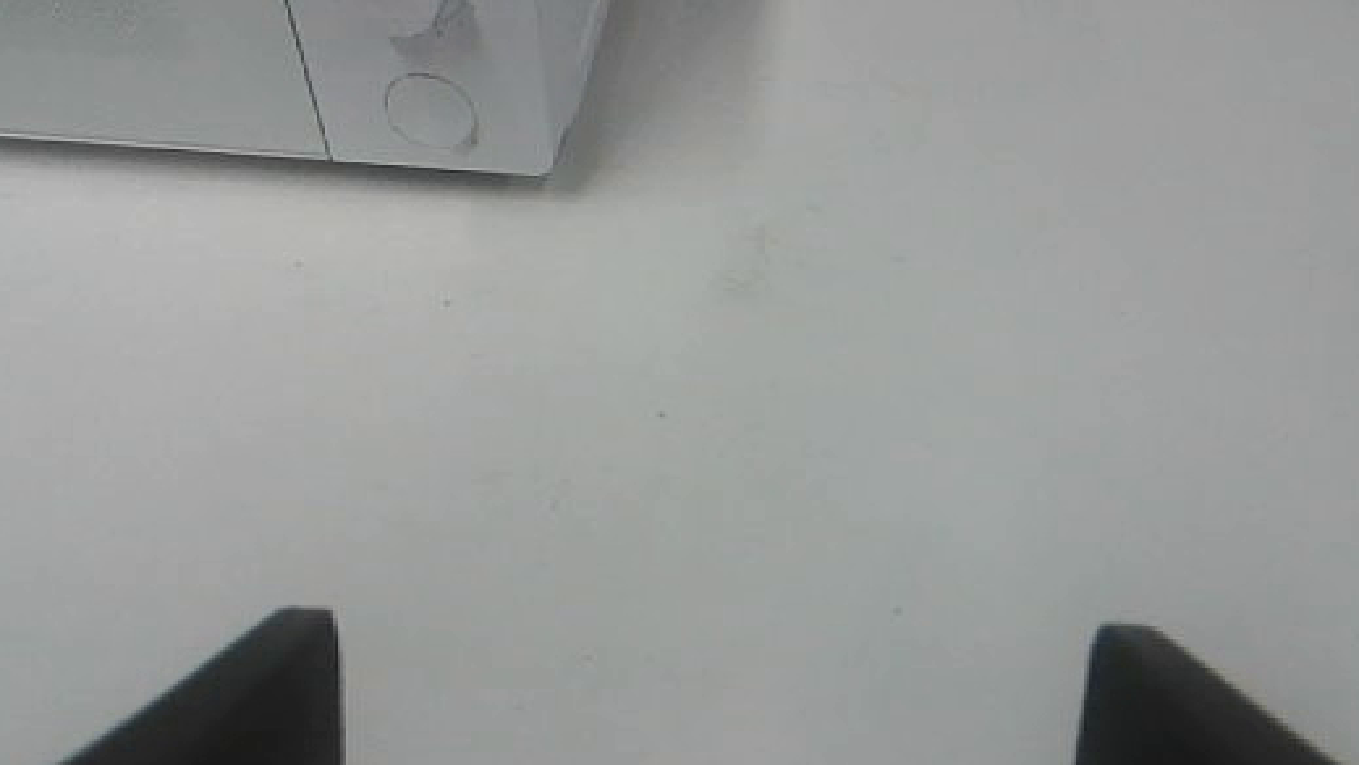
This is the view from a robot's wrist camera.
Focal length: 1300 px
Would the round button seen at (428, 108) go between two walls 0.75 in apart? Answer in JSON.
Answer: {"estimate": false}
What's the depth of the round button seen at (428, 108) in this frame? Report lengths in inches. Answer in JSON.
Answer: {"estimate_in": 20.1}
